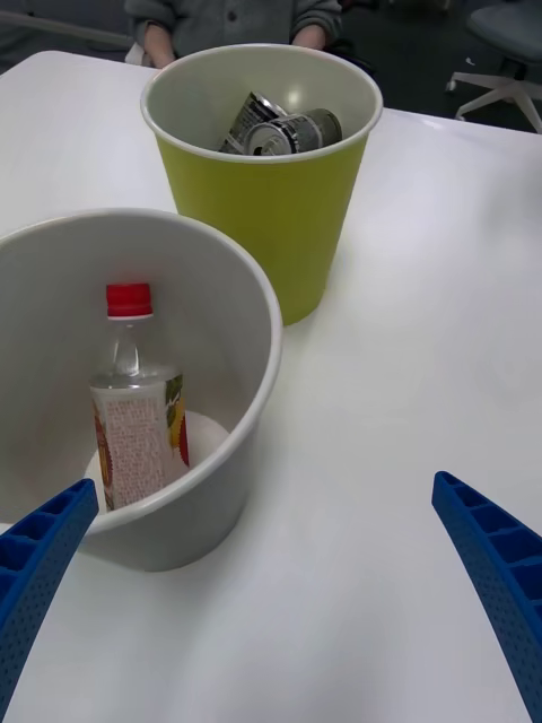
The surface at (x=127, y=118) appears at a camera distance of 77 cm.
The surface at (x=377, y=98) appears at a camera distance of 37 cm.
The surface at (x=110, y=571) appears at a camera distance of 38 cm.
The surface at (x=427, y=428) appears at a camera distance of 45 cm.
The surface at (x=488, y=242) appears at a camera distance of 62 cm.
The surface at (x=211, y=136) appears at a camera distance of 48 cm.
